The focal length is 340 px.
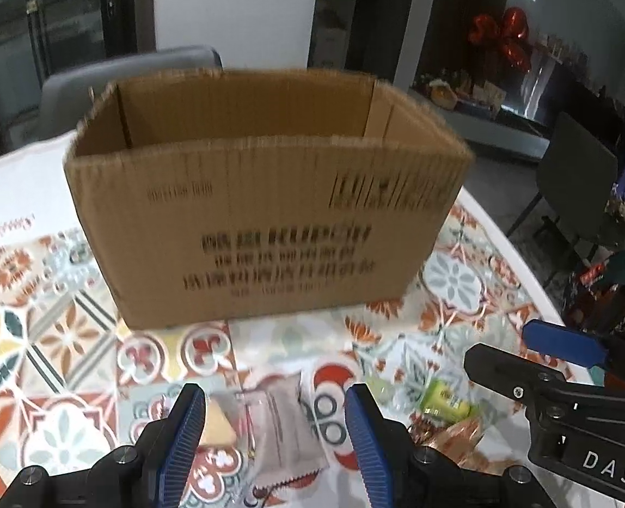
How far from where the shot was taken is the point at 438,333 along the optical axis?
0.274 m

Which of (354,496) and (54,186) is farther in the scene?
(54,186)

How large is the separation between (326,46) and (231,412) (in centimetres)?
355.0

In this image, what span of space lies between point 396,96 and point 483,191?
2132 mm

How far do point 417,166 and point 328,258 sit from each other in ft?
0.271

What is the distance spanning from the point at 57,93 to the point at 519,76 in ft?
10.309

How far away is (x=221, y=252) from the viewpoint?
0.189 m

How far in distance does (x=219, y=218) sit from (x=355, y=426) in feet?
0.398

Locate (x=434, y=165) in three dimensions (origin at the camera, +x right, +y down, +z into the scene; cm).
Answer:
(7.0, -5.2, 17.9)

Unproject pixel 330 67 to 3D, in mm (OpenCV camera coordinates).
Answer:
(232, -1963, 3131)

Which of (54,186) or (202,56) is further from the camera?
(202,56)

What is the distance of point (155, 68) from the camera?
0.503m

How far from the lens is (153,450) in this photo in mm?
69

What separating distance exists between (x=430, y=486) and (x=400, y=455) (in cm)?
1.4

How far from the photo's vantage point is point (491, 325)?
0.292 meters

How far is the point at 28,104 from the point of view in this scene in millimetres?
948

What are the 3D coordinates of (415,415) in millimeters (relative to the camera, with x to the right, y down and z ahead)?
(79, 115, 218)

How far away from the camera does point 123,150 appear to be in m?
0.237

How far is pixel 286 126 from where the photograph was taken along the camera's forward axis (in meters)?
0.289

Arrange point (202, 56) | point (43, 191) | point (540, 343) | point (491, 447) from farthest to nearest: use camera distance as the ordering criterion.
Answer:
point (202, 56)
point (43, 191)
point (491, 447)
point (540, 343)

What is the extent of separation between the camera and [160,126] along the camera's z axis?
0.827 feet

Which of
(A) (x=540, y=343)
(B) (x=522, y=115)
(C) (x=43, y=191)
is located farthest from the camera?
(B) (x=522, y=115)

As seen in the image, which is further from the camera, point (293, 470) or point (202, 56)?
point (202, 56)
